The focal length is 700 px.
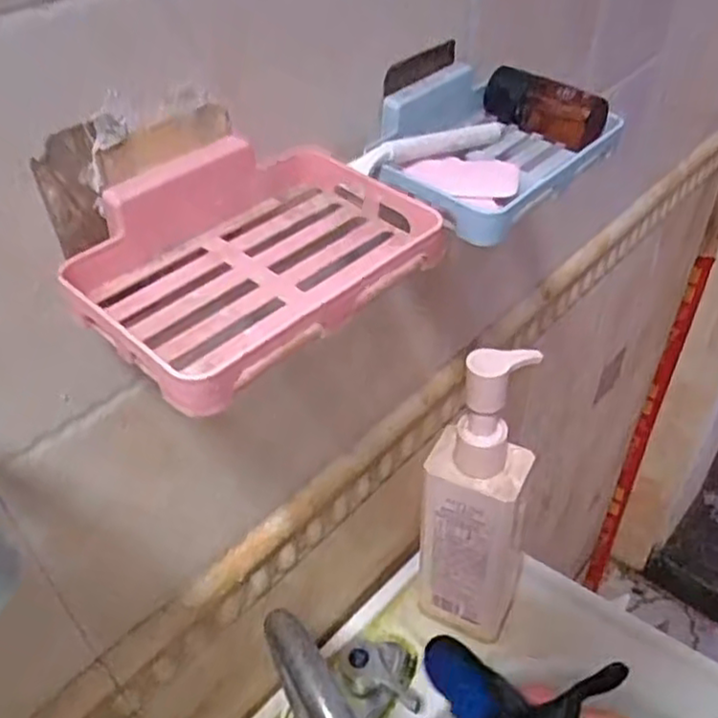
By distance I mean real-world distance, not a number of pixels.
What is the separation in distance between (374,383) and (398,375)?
0.084 feet

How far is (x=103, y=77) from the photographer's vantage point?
0.229m

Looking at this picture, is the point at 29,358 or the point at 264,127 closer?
the point at 29,358

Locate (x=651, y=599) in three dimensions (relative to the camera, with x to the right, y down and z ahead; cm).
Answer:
(56.7, 46.7, 135.3)

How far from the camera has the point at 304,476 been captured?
1.445 ft

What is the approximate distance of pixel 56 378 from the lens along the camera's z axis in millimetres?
269

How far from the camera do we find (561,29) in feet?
2.420

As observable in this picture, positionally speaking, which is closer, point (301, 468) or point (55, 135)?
point (55, 135)

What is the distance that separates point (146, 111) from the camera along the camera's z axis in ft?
0.807

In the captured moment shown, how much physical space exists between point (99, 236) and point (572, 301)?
51.9cm

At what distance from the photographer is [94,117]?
9.16 inches

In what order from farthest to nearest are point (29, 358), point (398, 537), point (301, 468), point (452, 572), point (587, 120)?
point (398, 537), point (452, 572), point (301, 468), point (587, 120), point (29, 358)

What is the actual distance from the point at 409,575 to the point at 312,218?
400 mm

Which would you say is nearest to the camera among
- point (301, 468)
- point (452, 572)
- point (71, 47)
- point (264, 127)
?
point (71, 47)

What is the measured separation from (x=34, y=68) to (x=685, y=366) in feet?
3.556

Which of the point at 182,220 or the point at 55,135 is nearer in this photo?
the point at 55,135

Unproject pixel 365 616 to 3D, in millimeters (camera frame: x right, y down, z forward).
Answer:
(5, 215, 582)

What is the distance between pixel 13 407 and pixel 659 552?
134.5cm

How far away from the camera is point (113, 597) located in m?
0.352

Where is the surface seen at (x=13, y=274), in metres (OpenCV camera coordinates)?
(-0.116, -0.028, 0.234)

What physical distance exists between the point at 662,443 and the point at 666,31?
0.690m

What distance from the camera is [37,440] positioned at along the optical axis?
275 millimetres

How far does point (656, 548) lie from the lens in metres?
1.345
